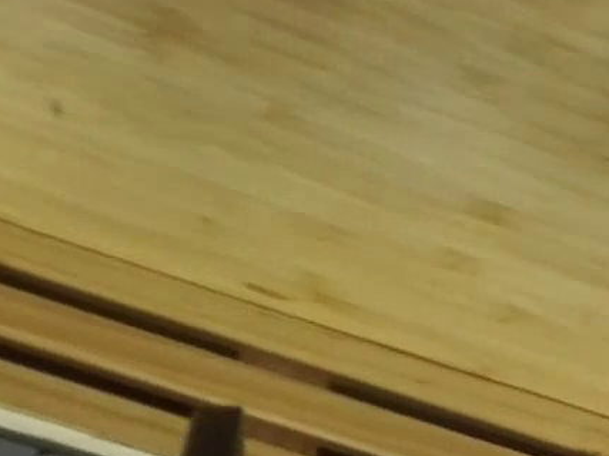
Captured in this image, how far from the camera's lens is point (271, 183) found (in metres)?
0.30

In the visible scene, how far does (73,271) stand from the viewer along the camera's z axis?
13.11 inches

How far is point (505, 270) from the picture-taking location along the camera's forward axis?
0.31 meters

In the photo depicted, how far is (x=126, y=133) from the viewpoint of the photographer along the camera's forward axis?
302 millimetres

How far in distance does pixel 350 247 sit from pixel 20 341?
10.2cm

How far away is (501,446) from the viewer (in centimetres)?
34.0

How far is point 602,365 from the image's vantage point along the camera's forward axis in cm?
33.3

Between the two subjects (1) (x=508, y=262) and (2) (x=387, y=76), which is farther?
(1) (x=508, y=262)

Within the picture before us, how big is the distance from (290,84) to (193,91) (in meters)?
0.03

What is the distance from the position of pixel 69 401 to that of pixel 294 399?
6.8 cm

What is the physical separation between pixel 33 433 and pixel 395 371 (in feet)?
0.38

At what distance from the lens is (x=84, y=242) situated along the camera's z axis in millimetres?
341

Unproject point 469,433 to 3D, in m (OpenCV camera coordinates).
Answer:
(0.055, 0.068, 0.341)

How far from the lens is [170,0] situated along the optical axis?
0.27 meters

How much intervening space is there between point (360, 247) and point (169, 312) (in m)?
0.07

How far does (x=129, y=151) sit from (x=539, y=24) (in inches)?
4.88

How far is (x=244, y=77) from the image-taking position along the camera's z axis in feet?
0.91

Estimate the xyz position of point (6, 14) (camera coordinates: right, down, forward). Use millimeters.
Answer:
(-77, -55, 280)

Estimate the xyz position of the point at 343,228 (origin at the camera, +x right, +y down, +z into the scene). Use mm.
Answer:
(12, 0, 312)

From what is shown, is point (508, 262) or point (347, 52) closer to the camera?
point (347, 52)
